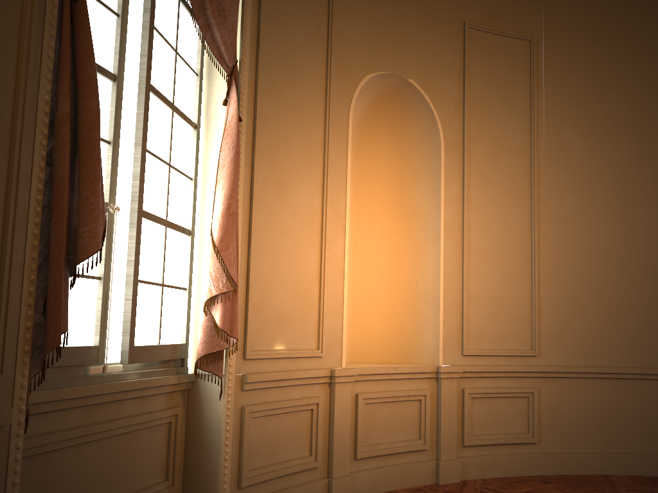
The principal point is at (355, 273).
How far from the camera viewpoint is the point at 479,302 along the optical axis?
15.3 ft

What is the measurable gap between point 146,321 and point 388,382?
199 cm

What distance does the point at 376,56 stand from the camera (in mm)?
4331

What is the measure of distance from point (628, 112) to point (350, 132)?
2683 mm

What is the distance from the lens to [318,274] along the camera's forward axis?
3808 millimetres

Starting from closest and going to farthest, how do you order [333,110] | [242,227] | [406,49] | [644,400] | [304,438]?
[242,227] < [304,438] < [333,110] < [406,49] < [644,400]

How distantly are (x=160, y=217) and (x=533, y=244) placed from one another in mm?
3192

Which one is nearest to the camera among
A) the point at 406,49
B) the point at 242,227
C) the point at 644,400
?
the point at 242,227

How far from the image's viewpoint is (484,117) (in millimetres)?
4851

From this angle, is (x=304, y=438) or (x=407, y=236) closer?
(x=304, y=438)

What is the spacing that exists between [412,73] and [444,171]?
0.81 metres

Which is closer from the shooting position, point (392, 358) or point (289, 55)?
point (289, 55)

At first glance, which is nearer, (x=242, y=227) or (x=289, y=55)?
(x=242, y=227)

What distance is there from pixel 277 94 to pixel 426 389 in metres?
2.41

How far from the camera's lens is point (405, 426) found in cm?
426

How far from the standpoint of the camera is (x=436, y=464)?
435cm

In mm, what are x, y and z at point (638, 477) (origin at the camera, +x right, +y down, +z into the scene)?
(2317, 1681, 4665)

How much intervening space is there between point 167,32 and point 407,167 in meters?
2.38

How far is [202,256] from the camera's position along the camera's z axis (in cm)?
328

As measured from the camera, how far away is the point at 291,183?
3650 millimetres

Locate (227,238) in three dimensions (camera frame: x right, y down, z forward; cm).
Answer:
(-68, -18, 303)

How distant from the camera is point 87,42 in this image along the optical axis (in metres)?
2.05

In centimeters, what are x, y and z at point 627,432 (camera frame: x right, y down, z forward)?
(229, 135, 480)
